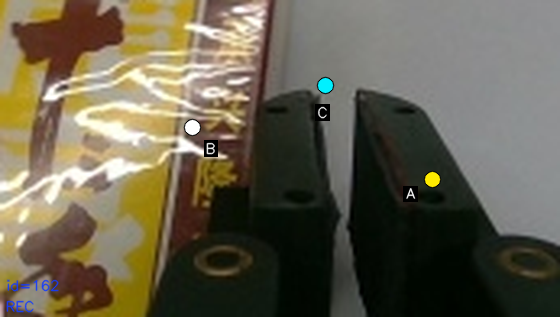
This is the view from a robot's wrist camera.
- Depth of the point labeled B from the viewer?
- 10.3 cm
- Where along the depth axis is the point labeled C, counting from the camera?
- 12.9 cm
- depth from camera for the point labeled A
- 7.9 cm
